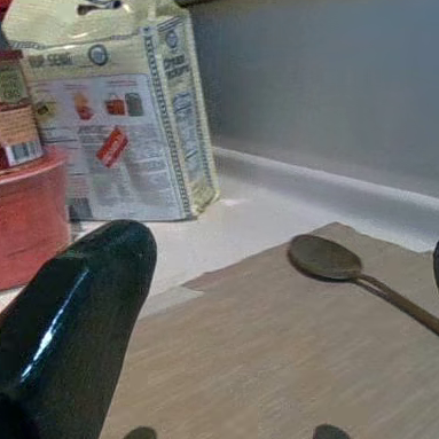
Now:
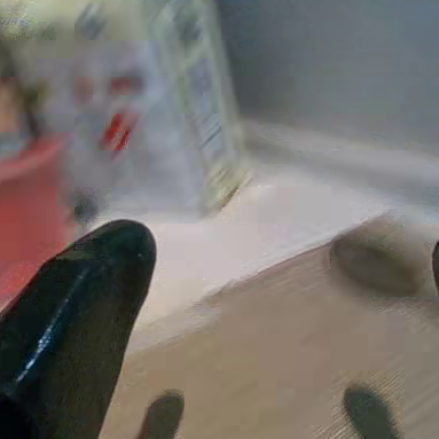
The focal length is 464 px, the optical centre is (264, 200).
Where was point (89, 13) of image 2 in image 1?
[97, 47]
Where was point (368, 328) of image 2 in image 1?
[317, 302]
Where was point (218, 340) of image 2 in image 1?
[199, 312]
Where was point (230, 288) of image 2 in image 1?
[208, 275]
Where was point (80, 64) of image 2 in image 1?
[85, 88]
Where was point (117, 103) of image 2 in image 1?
[116, 122]
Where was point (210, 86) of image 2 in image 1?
[193, 111]
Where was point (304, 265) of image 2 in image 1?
[269, 259]
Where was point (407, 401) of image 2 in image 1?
[343, 349]
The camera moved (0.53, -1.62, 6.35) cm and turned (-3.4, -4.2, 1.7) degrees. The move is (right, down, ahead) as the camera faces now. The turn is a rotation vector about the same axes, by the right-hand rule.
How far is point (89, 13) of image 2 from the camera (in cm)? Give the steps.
Same point in image 1: (97, 47)
Lens distortion: small
With the camera's turn undone = (97, 47) rotated by (3.4, 4.2, -1.7) degrees = (127, 24)
Shift in x = 127 - 89 = 38 px
Pixels from centre = 127 - 264 = -137 px
Depth = (focal length * move right - pixels from centre * move ahead) / shift = (464 * 0.53 - (-137) * 6.35) / 38 = (245.92 - (-869.95)) / 38 = 1115.87 / 38 = 29.4 cm
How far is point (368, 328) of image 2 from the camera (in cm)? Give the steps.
Same point in image 1: (317, 302)
Lens distortion: small
With the camera's turn undone = (317, 302) rotated by (3.4, 4.2, -1.7) degrees = (354, 272)
Shift in y = 272 - 328 = -56 px
Pixels from centre = 272 - 200 = 72 px
Depth = (focal length * move down - pixels from centre * move ahead) / shift = (464 * (-1.62) - 72 * 6.35) / (-56) = (-751.68 - 457.2) / (-56) = -1208.88 / (-56) = 21.6 cm
